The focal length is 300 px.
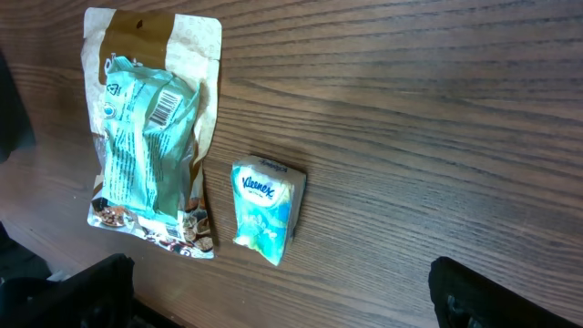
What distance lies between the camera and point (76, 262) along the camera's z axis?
1.817ft

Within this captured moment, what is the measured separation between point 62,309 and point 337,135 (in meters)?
0.165

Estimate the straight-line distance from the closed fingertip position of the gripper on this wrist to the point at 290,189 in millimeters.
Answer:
110

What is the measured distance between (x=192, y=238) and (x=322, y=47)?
0.692 ft

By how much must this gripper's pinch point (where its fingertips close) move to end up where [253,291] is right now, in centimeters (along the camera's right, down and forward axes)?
(-3.7, 10.2, 21.7)

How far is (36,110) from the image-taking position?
1.309 feet

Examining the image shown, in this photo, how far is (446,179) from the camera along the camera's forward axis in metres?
0.174

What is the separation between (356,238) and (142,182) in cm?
17.5

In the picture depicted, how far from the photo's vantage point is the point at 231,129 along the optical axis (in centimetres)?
24.2

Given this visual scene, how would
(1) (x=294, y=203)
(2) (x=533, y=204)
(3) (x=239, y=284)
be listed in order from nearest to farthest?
1. (2) (x=533, y=204)
2. (1) (x=294, y=203)
3. (3) (x=239, y=284)

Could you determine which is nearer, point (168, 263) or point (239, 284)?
point (239, 284)

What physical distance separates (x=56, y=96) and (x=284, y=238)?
343 millimetres

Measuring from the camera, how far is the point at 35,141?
439mm

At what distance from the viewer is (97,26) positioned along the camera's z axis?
0.263 m

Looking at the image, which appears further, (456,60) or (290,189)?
(290,189)

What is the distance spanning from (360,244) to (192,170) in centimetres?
15.5

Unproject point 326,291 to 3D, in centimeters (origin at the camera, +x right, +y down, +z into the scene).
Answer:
(3.3, 11.3, 25.9)

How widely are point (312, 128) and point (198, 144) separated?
0.345 feet

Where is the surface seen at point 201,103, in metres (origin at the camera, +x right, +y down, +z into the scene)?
(-0.070, -0.047, 0.237)

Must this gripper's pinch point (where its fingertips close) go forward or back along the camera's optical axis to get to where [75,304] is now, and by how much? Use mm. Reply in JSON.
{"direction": "back", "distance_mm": 25}

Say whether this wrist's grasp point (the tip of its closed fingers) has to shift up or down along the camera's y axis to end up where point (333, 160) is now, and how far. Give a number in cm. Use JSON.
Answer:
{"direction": "up", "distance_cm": 3.6}

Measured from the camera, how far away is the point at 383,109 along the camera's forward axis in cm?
17.8

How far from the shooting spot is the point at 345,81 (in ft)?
0.598

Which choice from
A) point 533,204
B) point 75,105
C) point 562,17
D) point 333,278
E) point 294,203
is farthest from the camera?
point 75,105

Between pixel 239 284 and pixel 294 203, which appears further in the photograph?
pixel 239 284

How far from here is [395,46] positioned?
0.162 m

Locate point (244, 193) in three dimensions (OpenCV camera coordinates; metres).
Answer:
(-0.033, 0.023, 0.220)
